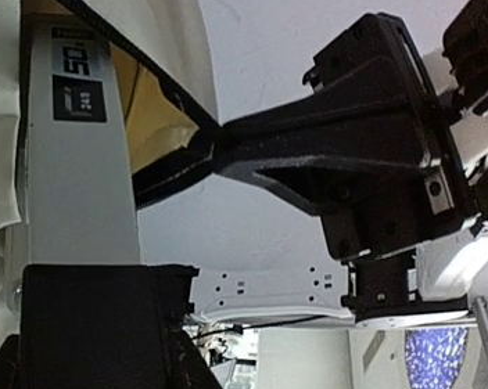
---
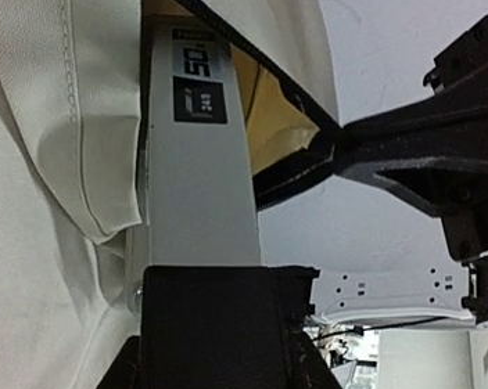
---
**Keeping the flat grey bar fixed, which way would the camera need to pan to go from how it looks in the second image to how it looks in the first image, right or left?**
Right.

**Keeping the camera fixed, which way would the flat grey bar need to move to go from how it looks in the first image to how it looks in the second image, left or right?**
Right.

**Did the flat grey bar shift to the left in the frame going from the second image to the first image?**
Yes.

